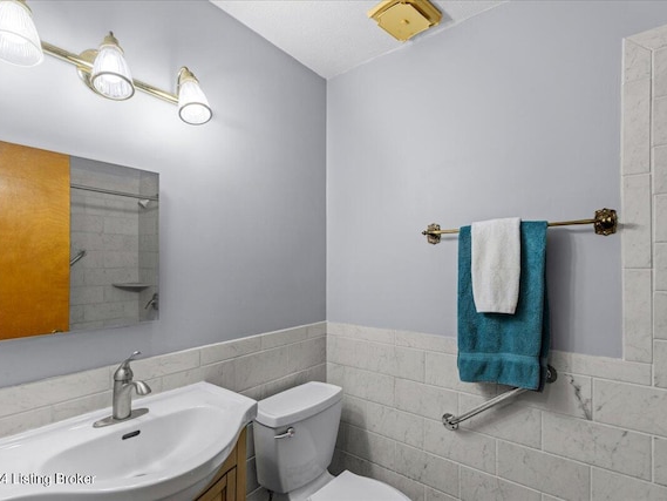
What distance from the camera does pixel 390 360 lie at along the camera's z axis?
69.1 inches

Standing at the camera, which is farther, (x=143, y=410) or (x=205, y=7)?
(x=205, y=7)

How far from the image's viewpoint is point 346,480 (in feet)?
5.00

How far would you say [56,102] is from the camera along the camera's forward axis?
43.3 inches

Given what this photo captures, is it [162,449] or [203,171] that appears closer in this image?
[162,449]

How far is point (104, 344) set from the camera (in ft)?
3.88

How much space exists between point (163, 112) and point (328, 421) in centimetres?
142

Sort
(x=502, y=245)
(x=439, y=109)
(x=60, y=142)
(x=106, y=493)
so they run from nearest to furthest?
(x=106, y=493)
(x=60, y=142)
(x=502, y=245)
(x=439, y=109)

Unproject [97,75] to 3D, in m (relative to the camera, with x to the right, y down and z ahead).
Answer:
(-0.66, -0.49, 1.03)

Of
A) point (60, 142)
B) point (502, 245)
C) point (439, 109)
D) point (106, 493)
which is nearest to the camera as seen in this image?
point (106, 493)

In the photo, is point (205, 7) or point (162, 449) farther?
point (205, 7)

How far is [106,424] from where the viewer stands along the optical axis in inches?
42.4

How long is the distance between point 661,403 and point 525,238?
64 centimetres

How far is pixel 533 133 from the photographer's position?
1384 mm

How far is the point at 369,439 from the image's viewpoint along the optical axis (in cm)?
182

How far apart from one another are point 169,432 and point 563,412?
1.34m

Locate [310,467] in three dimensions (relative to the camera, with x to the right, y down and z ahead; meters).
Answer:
(-0.10, 0.91, 1.54)

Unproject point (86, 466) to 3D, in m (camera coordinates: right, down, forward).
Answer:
(-0.66, 0.57, 0.99)

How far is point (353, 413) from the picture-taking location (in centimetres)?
189

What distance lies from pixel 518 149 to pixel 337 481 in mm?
1534

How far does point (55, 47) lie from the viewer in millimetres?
1036

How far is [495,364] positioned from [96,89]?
5.30 ft

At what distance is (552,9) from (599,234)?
852mm
